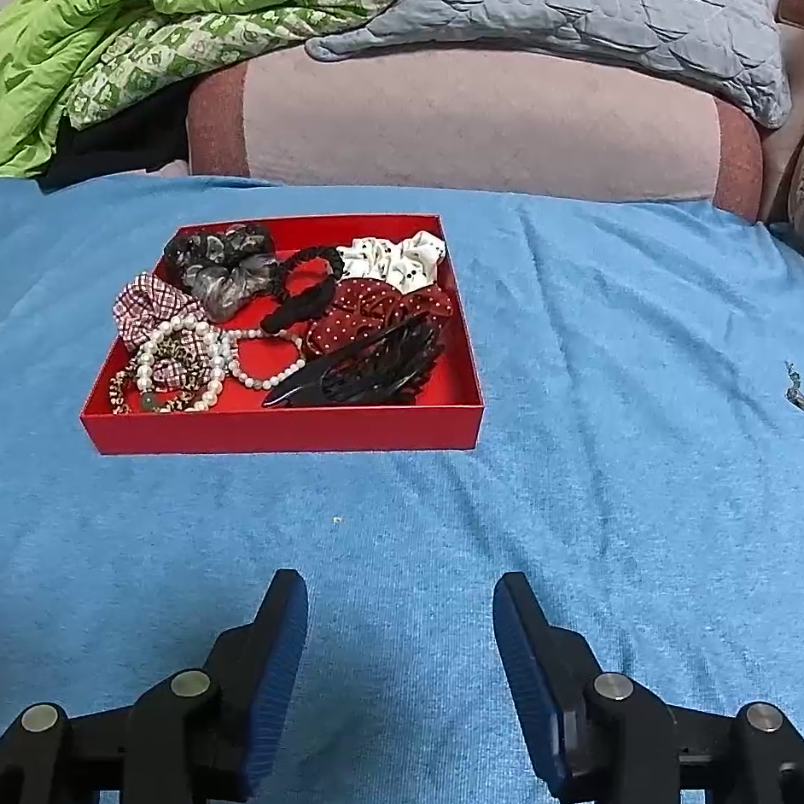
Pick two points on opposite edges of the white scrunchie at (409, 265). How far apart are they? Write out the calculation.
Actual size ≈ 7.3 cm
Opposite edges: (345, 270), (441, 259)
Apparent size = √((441 − 345)² + (270 − 259)²) = 97 px
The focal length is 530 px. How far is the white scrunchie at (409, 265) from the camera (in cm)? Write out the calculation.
Distance from the camera = focal length × actual size / apparent size = 530 × 7.3 / 97 = 39.9 cm
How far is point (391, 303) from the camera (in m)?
0.352
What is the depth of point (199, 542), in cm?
25.6
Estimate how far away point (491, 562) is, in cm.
25.4
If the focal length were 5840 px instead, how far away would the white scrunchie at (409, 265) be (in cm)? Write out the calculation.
Distance from the camera = focal length × actual size / apparent size = 5840 × 7.3 / 97 = 439.5 cm
